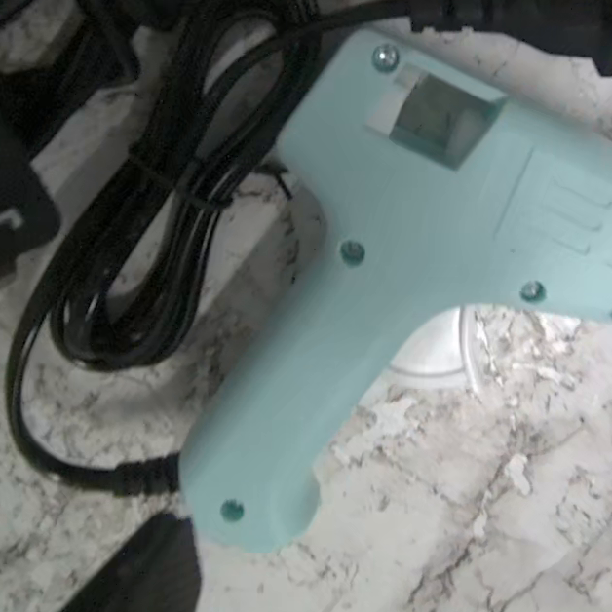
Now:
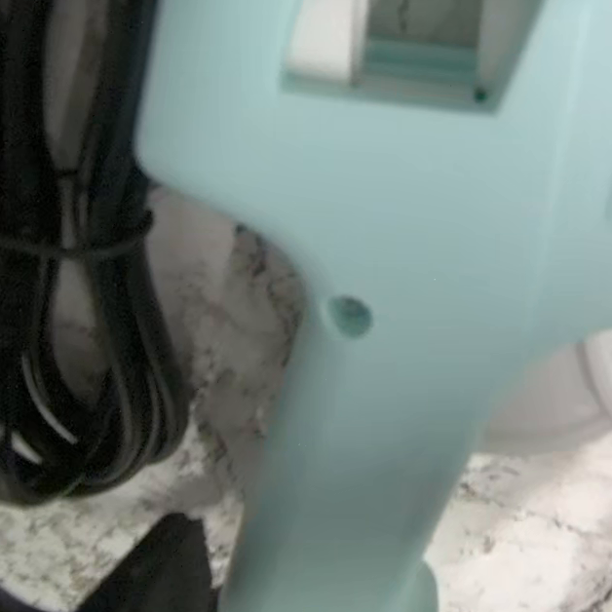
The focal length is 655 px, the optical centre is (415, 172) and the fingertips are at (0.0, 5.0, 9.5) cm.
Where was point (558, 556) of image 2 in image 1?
[430, 520]
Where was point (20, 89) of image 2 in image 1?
[207, 109]
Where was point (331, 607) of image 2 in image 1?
[264, 453]
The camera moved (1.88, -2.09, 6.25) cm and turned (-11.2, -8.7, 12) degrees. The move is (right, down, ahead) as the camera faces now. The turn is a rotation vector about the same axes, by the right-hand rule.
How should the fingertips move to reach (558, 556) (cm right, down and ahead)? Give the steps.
Same point in image 1: (430, 520)
Lens distortion: small
Corrected for the turn = (430, 520) rotated by (11.2, 8.7, -12) degrees = (581, 356)
Parallax in y = 356 − 556 = -200 px
Pixels from centre = 356 − 172 = 184 px
Depth = (focal length × move down − pixels from centre × move ahead) / parallax = (655 × (-2.09) − 184 × 6.25) / (-200) = (-1368.95 − 1150) / (-200) = -2518.95 / (-200) = 12.6 cm
Right of the camera ≈ 2.7 cm
Down from the camera ≈ 6.9 cm
From the fingertips = (right, down, depth) − fingertips = (2.7, 6.9, 12.6) − (0.0, 5.0, 9.5) = (2.7, 1.9, 3.1) cm
If I closed now, would that point be between the fingertips? no
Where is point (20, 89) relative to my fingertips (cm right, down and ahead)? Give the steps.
Same point in image 1: (207, 109)
Lens distortion: small
Corrected for the turn = (207, 109) rotated by (11.2, 8.7, -12) degrees = (285, 16)
Parallax in x = 285 − 20 = 265 px
Pixels from centre = 285 − 415 = -130 px
Depth = (focal length × move right − pixels from centre × move ahead) / parallax = (655 × 1.88 − (-130) × 6.25) / 265 = (1231.4 − (-812.5)) / 265 = 2043.9 / 265 = 7.7 cm
Right of the camera = (x − centre x) × depth / focal length = (20 − 415) × 7.7 / 655 = -4.6 cm
Down from the camera = (y − centre y) × depth / focal length = (89 − 172) × 7.7 / 655 = -1.0 cm
From the fingertips = (right, down, depth) − fingertips = (-4.6, -1.0, 7.7) − (0.0, 5.0, 9.5) = (-4.6, -6.0, -1.8) cm
If I closed now, would that point be between the fingertips? no
